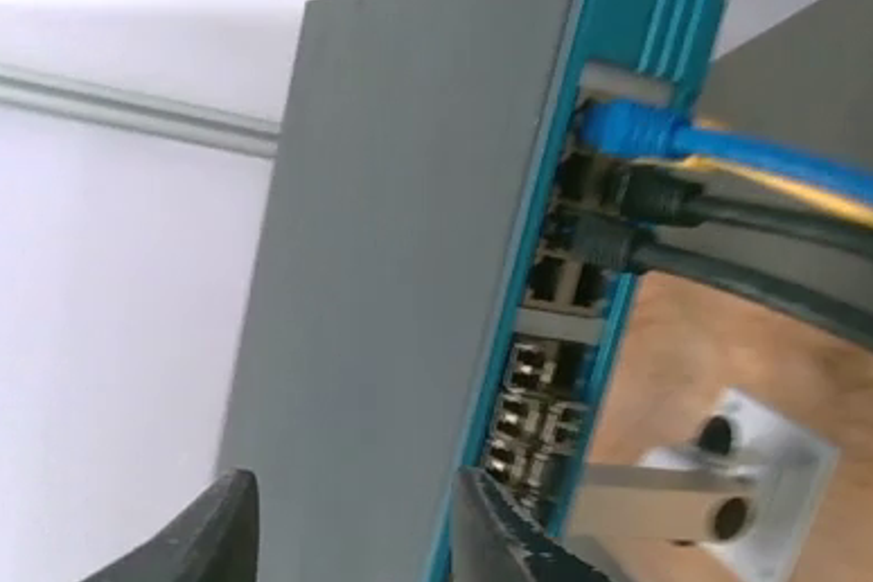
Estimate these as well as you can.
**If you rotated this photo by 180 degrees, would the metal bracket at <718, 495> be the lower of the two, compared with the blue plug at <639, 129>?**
No

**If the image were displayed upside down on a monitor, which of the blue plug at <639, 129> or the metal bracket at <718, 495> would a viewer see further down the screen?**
The blue plug

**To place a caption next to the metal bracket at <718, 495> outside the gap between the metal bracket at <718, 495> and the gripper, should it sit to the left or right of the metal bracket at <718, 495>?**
Right

